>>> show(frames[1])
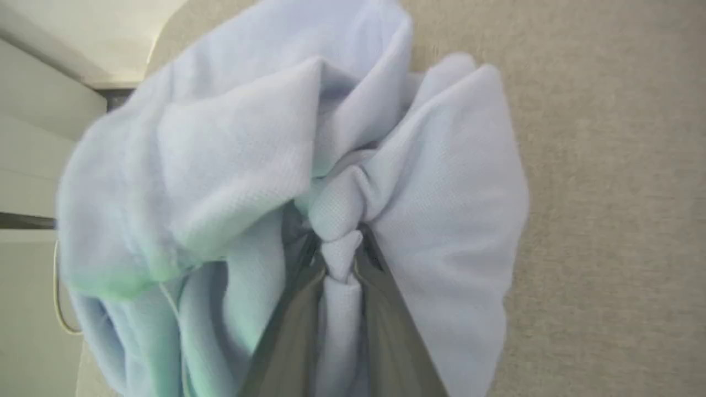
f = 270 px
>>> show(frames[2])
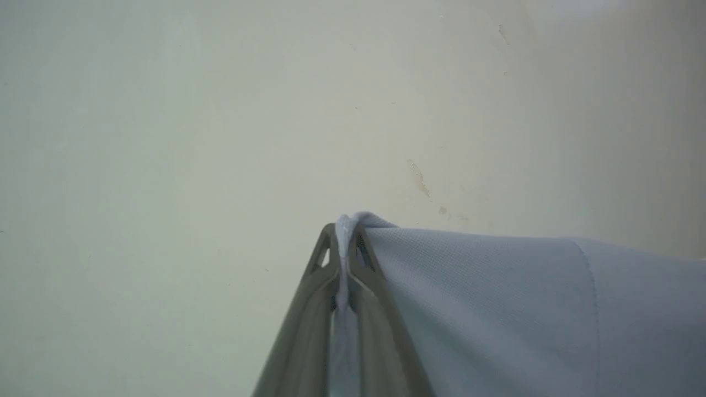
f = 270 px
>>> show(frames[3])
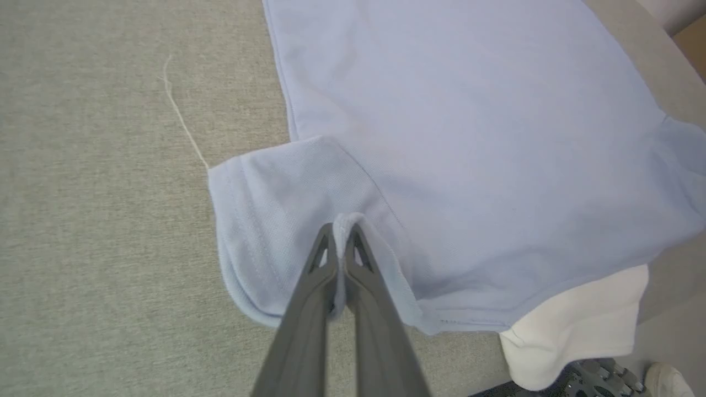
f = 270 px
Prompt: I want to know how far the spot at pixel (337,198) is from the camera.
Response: 6.0 inches

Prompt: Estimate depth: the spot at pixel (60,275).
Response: 5.2 inches

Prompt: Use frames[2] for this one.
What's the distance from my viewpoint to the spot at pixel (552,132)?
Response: 22.4 inches

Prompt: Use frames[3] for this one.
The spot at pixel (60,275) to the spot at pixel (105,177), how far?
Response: 2.1 inches

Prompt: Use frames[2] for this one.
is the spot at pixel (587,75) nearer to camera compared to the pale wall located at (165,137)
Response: No

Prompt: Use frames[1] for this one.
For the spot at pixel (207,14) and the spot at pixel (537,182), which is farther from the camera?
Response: The spot at pixel (207,14)

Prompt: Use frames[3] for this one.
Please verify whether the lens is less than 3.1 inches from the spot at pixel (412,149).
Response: No

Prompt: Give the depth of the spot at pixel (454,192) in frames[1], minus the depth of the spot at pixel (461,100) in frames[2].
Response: -18.2 inches

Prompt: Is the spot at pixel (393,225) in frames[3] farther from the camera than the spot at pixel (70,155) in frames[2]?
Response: No

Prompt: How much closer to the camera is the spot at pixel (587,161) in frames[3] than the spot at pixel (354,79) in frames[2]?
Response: 12.3 inches

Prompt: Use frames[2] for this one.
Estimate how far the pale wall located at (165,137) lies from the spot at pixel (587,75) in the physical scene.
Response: 34.9 inches

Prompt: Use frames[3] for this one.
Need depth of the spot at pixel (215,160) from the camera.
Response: 6.3 inches

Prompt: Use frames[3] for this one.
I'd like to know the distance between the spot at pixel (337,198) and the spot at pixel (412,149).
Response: 2.6 inches

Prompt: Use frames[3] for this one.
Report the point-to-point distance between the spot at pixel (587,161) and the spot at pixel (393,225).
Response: 7.4 inches

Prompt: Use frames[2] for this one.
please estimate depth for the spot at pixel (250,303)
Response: 17.9 inches

